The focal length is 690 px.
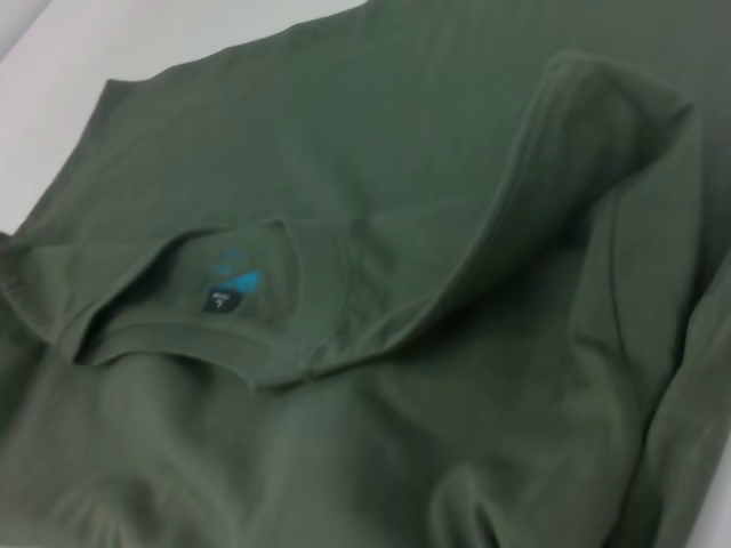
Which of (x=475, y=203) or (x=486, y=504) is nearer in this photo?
(x=486, y=504)

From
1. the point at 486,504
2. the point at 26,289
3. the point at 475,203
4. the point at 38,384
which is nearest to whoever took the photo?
the point at 486,504

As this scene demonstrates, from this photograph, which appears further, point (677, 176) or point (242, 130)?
point (242, 130)

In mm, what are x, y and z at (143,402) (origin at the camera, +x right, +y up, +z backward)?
(-115, -63, -350)

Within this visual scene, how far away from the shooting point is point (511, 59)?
0.389m

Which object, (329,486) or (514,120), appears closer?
(329,486)

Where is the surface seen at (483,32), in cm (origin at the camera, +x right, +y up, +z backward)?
(6.8, 14.8, -42.1)

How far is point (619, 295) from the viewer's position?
0.841ft

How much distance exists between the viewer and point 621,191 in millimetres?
277

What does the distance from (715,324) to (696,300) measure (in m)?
0.015

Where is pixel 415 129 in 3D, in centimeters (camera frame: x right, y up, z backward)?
(2.5, 8.3, -39.0)

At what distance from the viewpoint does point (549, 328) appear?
0.267 meters

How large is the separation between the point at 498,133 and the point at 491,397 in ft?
0.506

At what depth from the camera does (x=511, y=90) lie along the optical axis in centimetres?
37.2

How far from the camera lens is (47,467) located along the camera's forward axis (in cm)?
35.4

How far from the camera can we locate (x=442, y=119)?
0.384 metres

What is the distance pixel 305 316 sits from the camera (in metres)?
0.334

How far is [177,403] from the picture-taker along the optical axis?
13.31 inches

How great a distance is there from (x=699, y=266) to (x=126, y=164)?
1.387 ft

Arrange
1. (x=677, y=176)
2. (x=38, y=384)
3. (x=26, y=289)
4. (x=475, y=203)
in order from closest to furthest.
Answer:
(x=677, y=176) < (x=475, y=203) < (x=38, y=384) < (x=26, y=289)

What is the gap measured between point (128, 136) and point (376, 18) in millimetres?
223

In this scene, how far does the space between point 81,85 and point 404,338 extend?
1.840 ft

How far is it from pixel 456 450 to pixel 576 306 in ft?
0.233
